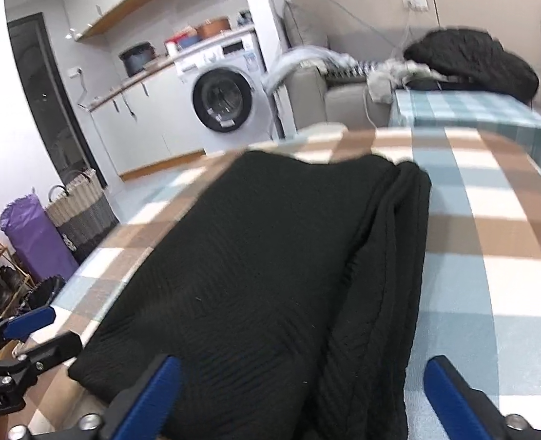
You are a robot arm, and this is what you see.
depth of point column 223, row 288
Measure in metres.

around 0.22 m

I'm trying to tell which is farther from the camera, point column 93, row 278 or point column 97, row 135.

point column 97, row 135

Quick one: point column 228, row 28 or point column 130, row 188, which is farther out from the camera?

point column 130, row 188

